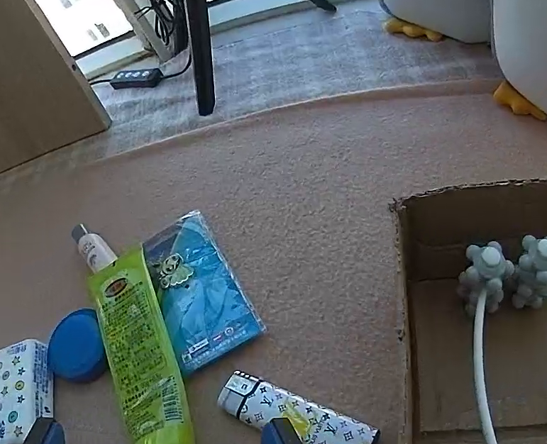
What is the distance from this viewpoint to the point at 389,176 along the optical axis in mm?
279

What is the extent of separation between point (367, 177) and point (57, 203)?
0.896 feet

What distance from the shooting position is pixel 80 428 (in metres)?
0.224

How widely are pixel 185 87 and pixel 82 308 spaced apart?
0.804 ft

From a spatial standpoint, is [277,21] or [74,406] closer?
[74,406]

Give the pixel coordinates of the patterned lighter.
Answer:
[300,422]

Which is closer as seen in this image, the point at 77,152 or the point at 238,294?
the point at 238,294

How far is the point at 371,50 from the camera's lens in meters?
0.373

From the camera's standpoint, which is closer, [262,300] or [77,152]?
[262,300]

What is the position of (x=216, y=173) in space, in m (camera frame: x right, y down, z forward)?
(-0.042, -0.036, 0.325)

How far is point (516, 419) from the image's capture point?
167 millimetres

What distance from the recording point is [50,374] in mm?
247

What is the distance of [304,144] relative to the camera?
31.7 centimetres

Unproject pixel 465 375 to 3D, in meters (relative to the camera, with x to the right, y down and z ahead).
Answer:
(0.096, 0.066, 0.187)

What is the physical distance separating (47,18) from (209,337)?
0.331 metres

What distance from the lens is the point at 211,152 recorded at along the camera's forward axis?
1.120ft

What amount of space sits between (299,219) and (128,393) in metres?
0.147

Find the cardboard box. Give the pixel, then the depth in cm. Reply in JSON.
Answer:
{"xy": [404, 360], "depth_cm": 14.2}

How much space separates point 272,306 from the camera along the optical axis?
24.4 centimetres
